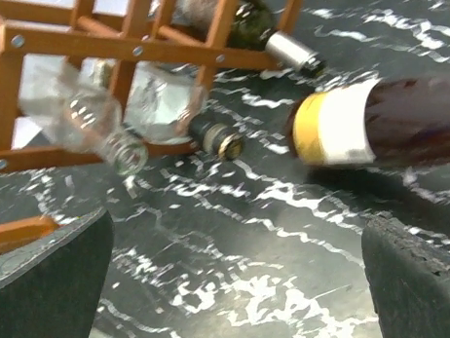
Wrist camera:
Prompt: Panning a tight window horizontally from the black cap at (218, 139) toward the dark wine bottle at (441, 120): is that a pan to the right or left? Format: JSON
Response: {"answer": "right"}

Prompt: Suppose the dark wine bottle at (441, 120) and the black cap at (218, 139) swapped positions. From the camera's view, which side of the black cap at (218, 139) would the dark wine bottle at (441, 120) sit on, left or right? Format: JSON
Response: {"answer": "left"}

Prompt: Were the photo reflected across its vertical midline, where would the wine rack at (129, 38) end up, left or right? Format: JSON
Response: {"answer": "right"}

